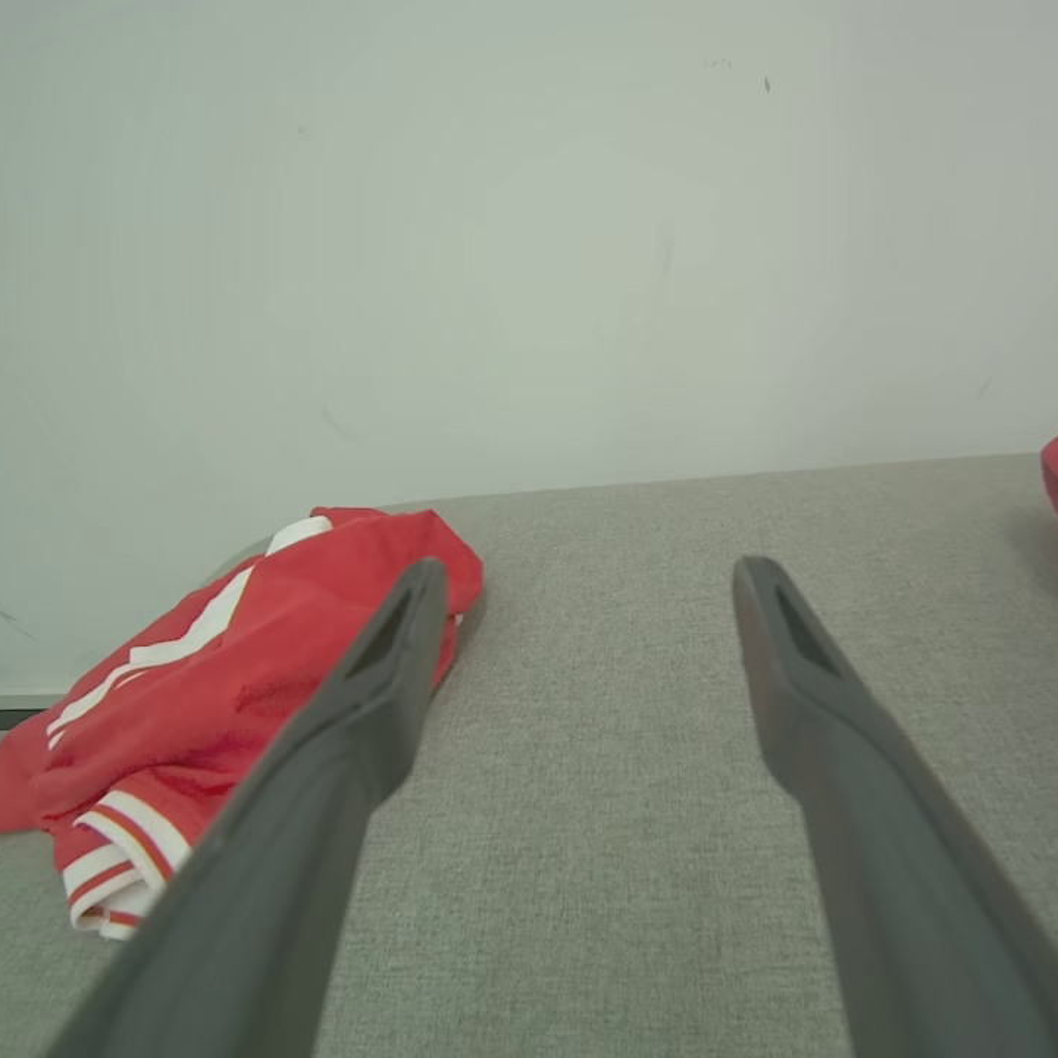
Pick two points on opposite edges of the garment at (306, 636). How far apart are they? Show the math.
Physical span ~ 19.7 cm
Edges: (55, 843), (445, 523)
Span in the image = sqrt((445 - 55)**2 + (843 - 523)**2) = 504 px
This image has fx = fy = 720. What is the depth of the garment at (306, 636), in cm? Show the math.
Distance = focal length * physical span / span in the image = 720 * 19.7 / 504 = 28.1 cm
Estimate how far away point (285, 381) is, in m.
0.672
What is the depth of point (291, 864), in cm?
6.4
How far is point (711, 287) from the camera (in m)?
0.605
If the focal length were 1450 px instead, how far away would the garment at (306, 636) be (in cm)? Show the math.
Distance = focal length * physical span / span in the image = 1450 * 19.7 / 504 = 56.7 cm
